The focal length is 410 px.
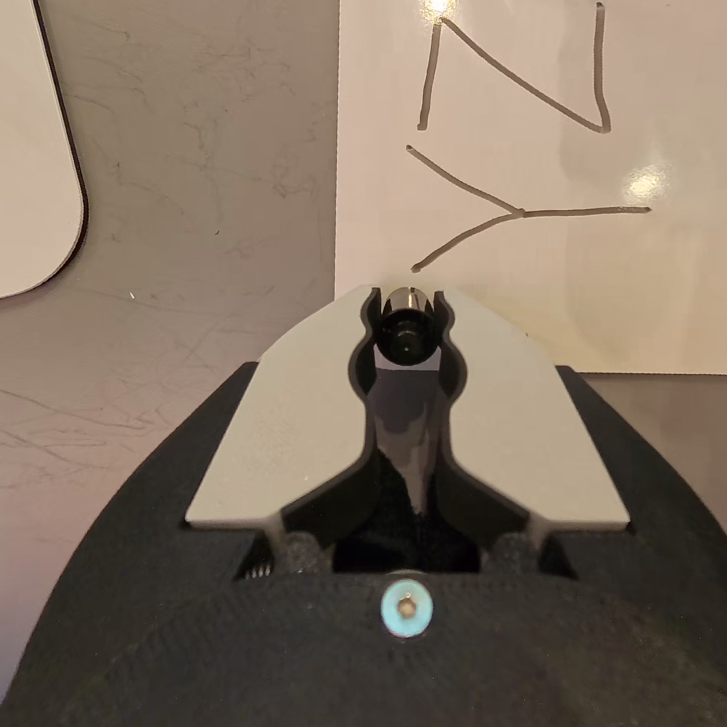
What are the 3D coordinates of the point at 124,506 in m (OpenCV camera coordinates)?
(-0.036, 0.021, 0.071)

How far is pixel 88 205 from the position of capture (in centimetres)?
15.4

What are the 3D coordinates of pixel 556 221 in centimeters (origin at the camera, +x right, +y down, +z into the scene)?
(7.0, -5.2, 13.7)

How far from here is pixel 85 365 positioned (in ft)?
0.52

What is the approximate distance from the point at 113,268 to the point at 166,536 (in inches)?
4.80

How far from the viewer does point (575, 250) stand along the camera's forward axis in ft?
0.45

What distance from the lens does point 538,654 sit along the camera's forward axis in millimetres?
47

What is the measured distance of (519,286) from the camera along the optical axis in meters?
0.14

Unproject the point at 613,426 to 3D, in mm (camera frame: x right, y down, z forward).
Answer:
(48, 12, 74)

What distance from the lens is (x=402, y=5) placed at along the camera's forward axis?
0.445ft

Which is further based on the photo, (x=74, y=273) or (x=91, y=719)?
(x=74, y=273)

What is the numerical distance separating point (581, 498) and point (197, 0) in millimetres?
196

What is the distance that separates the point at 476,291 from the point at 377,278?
3.6cm

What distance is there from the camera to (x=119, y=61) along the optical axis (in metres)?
0.15

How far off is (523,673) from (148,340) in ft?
0.49

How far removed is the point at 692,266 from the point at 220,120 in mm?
178

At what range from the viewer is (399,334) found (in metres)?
0.11

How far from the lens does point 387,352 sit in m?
0.12

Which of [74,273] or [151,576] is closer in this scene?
[151,576]

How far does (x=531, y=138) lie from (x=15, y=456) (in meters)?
0.21
